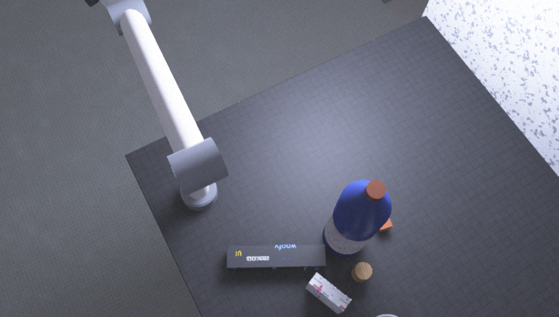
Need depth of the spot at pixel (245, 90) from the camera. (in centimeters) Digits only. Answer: 200.6
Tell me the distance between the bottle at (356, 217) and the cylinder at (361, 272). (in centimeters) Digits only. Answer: 22.4
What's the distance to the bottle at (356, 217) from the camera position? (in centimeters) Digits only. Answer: 76.0
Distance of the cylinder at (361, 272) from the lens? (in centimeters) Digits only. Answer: 93.8
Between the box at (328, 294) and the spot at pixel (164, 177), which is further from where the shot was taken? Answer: spot at pixel (164, 177)
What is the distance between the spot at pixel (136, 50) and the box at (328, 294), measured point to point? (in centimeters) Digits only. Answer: 55.1
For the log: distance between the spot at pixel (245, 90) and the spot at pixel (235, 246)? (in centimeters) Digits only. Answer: 115.5
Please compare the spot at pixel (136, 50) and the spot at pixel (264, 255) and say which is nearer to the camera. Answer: spot at pixel (136, 50)
